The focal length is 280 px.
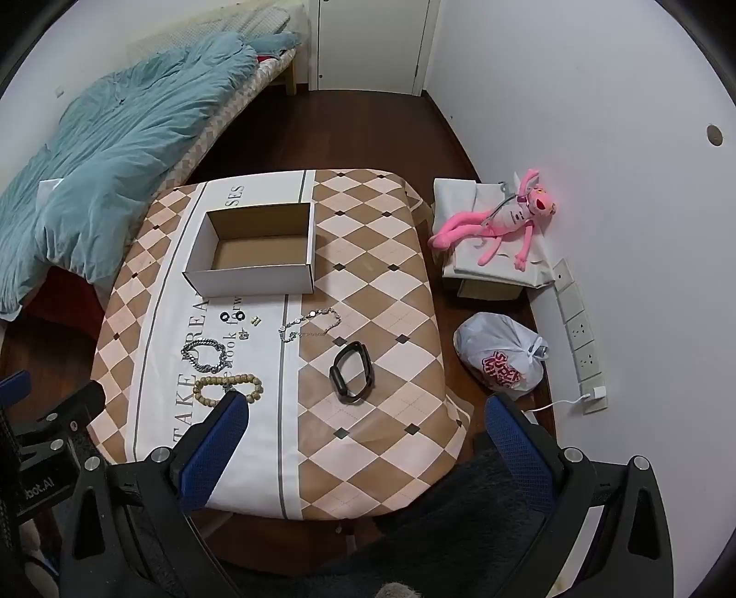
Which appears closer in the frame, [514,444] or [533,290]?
[514,444]

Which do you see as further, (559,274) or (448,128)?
(448,128)

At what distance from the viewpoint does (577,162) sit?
1.774 ft

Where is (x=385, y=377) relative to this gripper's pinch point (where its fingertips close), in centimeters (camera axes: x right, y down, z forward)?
(2.3, 4.4, 21.7)

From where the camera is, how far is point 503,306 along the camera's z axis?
35.32 inches

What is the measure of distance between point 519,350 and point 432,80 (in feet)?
6.930

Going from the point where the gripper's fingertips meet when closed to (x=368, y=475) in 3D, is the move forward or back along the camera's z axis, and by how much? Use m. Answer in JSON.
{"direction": "forward", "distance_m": 0.161}

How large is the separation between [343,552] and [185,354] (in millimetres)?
643

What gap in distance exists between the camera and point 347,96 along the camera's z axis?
5.714 ft

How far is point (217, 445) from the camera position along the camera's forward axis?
80mm

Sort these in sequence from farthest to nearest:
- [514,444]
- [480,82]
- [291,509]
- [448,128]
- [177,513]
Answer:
[448,128] > [480,82] > [291,509] > [514,444] > [177,513]

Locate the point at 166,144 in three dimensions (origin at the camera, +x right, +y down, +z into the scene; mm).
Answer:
(-484, -409, 468)

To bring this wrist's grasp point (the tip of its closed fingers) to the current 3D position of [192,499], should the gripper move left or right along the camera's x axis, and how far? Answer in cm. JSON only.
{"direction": "left", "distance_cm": 5.3}

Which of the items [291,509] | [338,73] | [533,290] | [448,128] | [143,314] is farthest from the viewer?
[338,73]

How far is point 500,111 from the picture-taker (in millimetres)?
865

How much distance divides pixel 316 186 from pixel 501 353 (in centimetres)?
59.8

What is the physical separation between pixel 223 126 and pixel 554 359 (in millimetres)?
1316

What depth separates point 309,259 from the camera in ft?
1.116

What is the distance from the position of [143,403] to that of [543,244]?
3.417ft

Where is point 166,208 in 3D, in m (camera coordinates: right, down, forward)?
(-0.427, -0.223, 0.467)

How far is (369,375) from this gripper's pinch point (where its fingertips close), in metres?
0.217

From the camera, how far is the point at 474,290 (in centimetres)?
81.8

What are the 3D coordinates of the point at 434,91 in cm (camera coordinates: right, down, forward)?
(50.9, -166.1, 160.9)

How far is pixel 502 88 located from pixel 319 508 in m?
1.432

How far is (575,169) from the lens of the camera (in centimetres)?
55.9

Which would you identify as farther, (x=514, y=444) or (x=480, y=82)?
(x=480, y=82)

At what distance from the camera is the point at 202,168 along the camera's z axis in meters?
1.204
